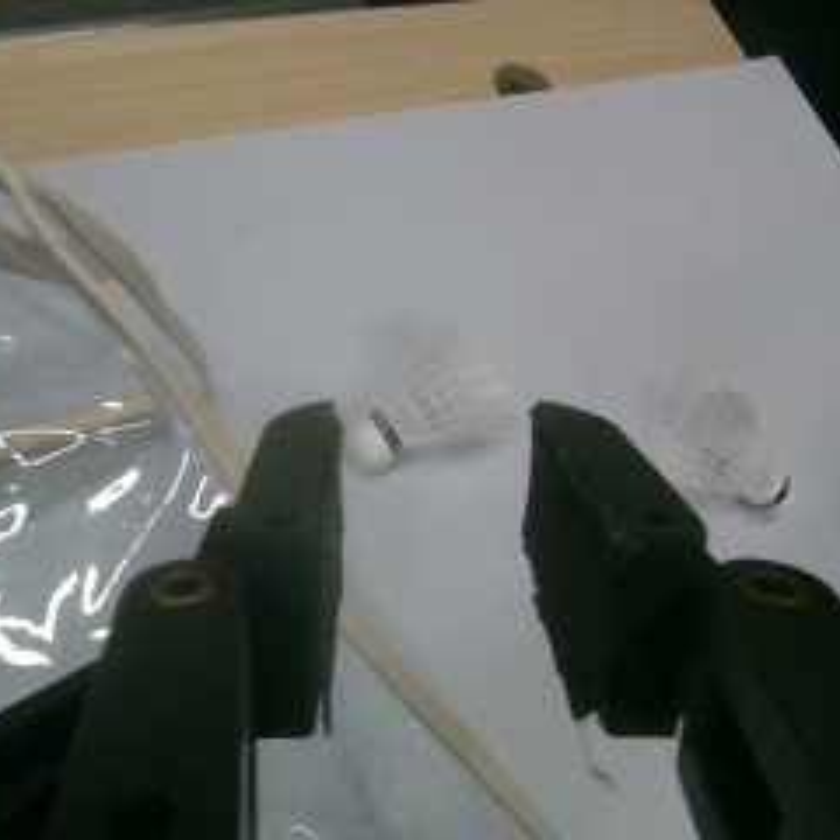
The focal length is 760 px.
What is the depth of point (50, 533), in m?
0.329
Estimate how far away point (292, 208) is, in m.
0.426
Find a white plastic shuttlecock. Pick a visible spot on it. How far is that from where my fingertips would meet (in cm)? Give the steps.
Where the fingertips would meet: pixel (426, 470), depth ≈ 11.4 cm
White plastic shuttlecock: pixel (719, 463), depth ≈ 45.1 cm
Forward = object depth - fingertip depth = 45.1 - 11.4 = 33.7 cm
Right of the fingertips ≈ 20.3 cm
Down from the fingertips ≈ 1.9 cm
Total distance = √(forward² + right² + down²) = √(33.7² + 20.3² + 1.9²) = 39.4 cm
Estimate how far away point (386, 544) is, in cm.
37.8
